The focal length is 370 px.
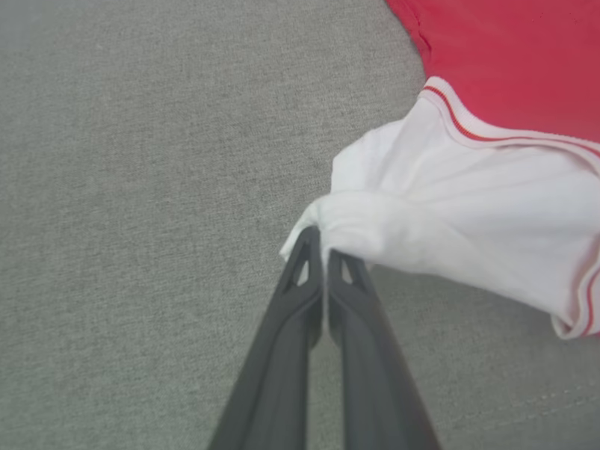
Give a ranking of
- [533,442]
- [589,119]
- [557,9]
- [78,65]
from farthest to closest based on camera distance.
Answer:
[78,65]
[557,9]
[589,119]
[533,442]

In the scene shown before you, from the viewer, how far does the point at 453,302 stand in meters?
0.151

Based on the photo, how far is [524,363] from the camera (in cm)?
13.6

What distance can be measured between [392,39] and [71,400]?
24.3cm

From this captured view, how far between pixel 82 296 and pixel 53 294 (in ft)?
0.050

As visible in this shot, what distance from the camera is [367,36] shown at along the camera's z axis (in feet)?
0.696

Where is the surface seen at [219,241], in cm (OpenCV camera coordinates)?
(-3.8, 0.7, 17.7)

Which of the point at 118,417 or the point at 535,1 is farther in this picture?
the point at 535,1

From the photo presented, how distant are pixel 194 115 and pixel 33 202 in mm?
94

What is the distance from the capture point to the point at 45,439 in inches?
6.42

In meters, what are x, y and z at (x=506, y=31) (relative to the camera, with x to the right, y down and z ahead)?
(0.116, -0.109, 0.189)

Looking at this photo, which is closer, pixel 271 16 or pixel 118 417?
pixel 118 417

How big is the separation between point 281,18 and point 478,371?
0.750 feet

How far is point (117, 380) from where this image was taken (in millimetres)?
165

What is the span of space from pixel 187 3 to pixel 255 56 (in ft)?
0.286

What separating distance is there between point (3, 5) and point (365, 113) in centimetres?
35.3

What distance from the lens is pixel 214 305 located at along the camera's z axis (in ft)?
0.550

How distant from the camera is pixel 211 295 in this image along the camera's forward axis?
0.169 metres

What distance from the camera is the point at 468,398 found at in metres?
0.135

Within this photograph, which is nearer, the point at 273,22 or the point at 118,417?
the point at 118,417

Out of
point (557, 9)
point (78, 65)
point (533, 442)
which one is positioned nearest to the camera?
point (533, 442)

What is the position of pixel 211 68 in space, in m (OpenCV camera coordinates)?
(-0.053, -0.094, 0.222)

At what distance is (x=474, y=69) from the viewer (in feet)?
0.579
